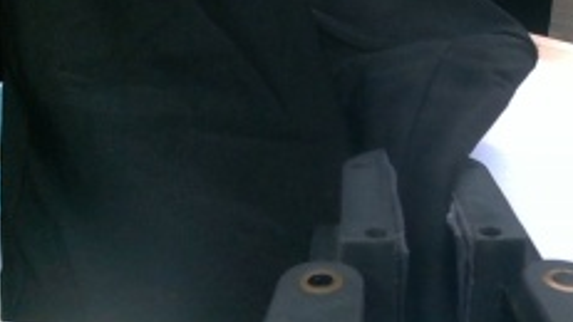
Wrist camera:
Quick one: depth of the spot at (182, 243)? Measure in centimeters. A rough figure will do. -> Estimated at 18 cm.
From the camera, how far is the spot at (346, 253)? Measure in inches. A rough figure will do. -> It's about 3 in away.
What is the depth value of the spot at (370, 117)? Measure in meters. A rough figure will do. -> That's 0.16 m.
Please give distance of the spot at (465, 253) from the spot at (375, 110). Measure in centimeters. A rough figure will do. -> It's about 9 cm.
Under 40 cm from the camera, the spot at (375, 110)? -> Yes
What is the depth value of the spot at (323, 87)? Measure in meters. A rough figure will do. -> 0.18 m, roughly.
